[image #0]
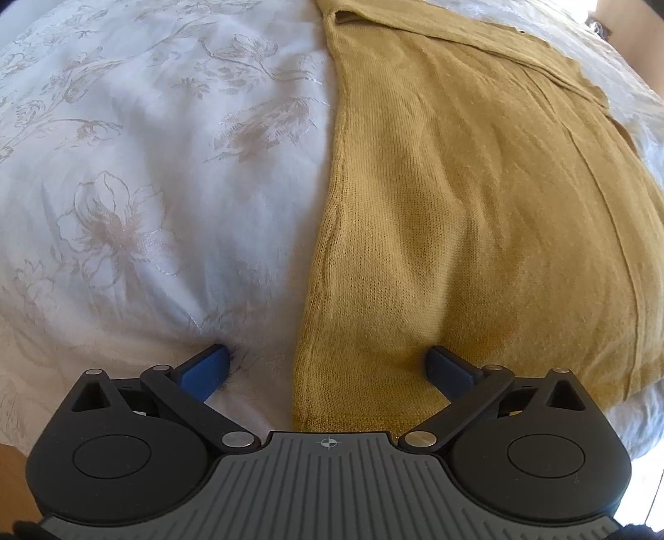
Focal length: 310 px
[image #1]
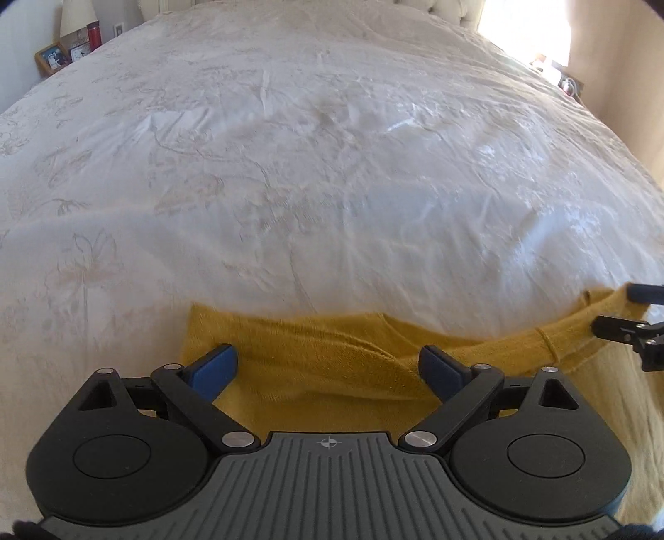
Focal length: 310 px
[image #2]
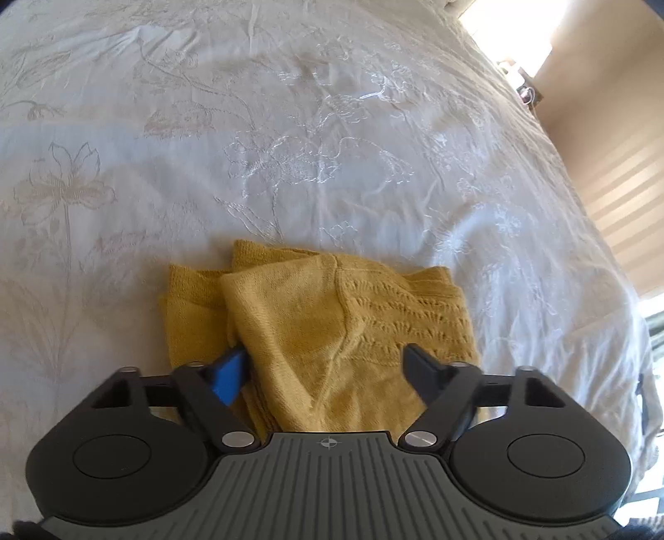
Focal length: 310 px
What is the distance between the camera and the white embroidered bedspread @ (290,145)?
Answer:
22.9 cm.
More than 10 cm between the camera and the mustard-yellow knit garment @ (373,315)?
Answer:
Yes.
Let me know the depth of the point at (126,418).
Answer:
6.0 cm.
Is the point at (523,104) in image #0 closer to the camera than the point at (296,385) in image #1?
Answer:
No.
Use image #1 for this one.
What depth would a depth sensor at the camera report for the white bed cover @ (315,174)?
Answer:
24.1 cm.
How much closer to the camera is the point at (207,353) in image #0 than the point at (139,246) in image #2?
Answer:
4.0 cm.
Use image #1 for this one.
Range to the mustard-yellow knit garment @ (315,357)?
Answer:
13.2 cm.
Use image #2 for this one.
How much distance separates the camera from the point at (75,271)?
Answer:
12.1 cm.
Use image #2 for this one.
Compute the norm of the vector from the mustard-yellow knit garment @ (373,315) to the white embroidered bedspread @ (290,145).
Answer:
14.7 cm.
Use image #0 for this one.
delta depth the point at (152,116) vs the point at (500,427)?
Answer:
7.3 cm.
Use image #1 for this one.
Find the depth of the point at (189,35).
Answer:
58.7 cm.
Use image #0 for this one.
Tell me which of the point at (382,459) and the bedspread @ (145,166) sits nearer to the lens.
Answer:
The point at (382,459).
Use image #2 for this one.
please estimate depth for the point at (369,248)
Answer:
23.0 cm.
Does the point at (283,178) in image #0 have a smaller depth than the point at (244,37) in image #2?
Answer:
Yes.
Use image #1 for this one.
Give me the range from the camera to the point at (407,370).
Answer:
13.1 cm.
